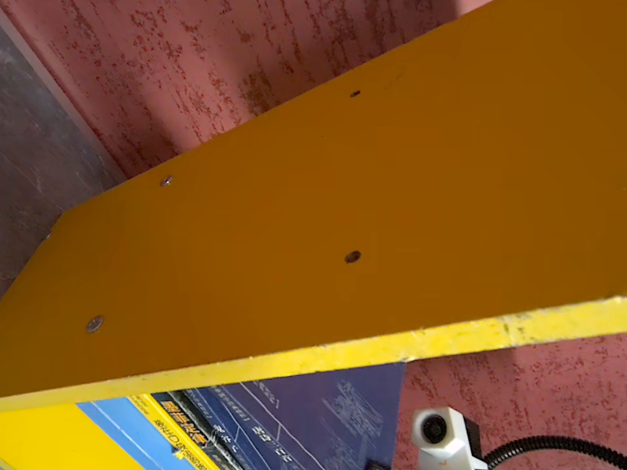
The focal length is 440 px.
Measured from the camera, the dark cover at <219, 451> is 0.225 meters away.
Measured from the camera, the surface at <111, 159> is 0.470 meters away.
Measured from the camera, the surface at <571, 243> is 0.140 meters away.
Measured from the camera, the surface at <321, 361> is 0.145 meters away.
Measured from the camera, the surface at <183, 85> is 0.435 meters away.
Measured from the camera, the surface at <38, 146> is 0.359 meters away.
A string stretched from the surface at <321, 361> to the dark cover at <219, 451> would measure 0.119 meters.
From the lens, the surface at <218, 285> is about 0.188 meters away.
